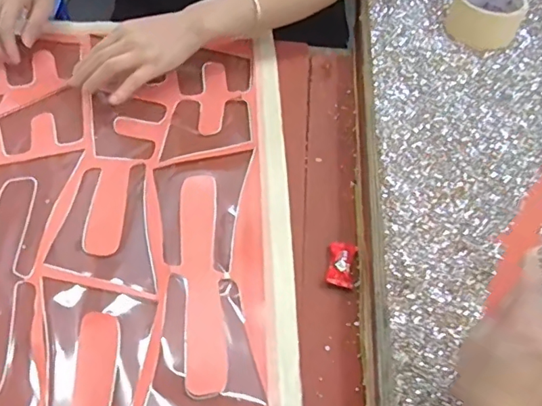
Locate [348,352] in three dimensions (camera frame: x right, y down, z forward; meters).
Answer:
(0.071, 0.138, 0.471)

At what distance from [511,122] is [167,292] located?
0.46 m

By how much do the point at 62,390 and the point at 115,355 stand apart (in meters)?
0.05

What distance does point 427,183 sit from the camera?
574 millimetres

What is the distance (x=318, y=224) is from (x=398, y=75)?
0.793ft

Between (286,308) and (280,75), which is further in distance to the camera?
(280,75)

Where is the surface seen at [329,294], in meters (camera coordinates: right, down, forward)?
(0.058, 0.090, 0.502)

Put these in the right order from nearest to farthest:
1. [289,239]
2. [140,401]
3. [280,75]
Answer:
1. [140,401]
2. [289,239]
3. [280,75]

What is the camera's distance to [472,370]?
0.37 meters

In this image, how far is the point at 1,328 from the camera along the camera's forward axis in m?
0.46

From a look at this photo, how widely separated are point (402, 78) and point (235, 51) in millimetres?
222

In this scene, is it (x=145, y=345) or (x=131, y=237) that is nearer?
(x=145, y=345)

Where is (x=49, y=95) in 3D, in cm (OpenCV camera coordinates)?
(-27.6, -13.4, 62.2)

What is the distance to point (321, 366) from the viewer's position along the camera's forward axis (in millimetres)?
461

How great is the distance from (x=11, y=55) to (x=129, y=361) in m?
0.42

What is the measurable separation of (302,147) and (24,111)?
0.34 meters

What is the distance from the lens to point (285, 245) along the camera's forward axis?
530 mm

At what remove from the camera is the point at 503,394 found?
35.3cm

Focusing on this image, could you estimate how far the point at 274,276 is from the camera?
50.7cm

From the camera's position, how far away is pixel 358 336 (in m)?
0.48

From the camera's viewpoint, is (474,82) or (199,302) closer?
(199,302)

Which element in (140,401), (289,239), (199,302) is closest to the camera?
(140,401)

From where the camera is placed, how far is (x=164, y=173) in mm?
566
